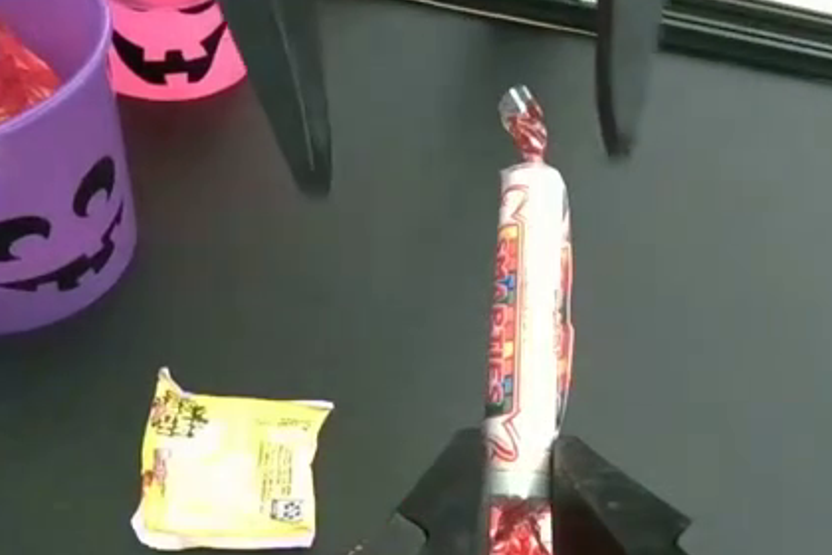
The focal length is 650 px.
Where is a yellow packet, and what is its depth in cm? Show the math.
Pixel: (230, 444)
Endpoints: (143, 456), (311, 481)
Span in the image = sqrt((311 - 143)^2 + (481 - 456)^2) = 170 px
Physical span: about 6.9 cm
Depth = focal length * physical span / span in the image = 650 * 6.9 / 170 = 26.4 cm
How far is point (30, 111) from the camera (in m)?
0.211
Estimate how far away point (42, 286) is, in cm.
27.1
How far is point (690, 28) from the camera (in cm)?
50.6
